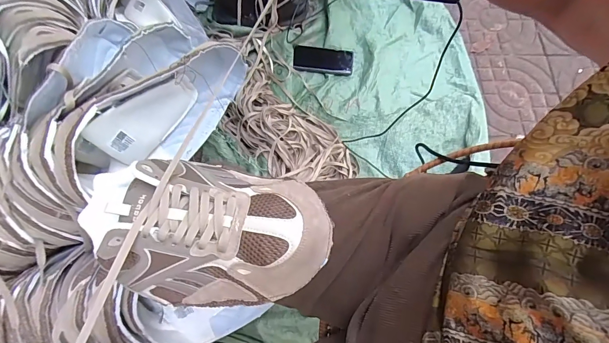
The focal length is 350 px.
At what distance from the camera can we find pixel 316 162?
76.7 centimetres

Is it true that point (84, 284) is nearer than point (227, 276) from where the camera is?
No

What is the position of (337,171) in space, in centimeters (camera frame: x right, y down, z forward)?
(7.5, 0.0, 78.6)

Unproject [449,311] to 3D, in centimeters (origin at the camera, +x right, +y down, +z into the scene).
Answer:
(10.2, 9.9, 24.4)

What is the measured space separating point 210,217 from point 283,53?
0.664 m

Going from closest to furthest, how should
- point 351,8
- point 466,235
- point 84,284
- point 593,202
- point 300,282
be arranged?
point 593,202 < point 466,235 < point 300,282 < point 84,284 < point 351,8

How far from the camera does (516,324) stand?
208 mm

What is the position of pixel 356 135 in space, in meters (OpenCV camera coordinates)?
(0.125, -0.087, 0.838)

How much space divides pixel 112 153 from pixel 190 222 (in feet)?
0.616

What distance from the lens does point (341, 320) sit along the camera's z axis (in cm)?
39.2

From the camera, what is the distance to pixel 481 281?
0.237 m

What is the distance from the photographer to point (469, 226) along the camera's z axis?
255 mm

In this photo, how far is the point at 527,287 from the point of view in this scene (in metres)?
0.213

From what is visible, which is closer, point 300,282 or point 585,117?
point 585,117

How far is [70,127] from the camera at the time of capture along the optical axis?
1.118ft

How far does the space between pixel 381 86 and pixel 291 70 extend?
0.236 m

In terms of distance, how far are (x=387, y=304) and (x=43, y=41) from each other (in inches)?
26.68

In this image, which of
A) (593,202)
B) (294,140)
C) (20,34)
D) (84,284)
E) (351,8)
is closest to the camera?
(593,202)

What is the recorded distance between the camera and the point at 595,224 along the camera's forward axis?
0.211 m

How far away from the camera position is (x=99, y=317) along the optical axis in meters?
0.390

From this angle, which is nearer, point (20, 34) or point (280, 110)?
point (20, 34)

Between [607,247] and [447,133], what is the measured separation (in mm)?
676

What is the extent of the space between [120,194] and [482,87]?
871 mm
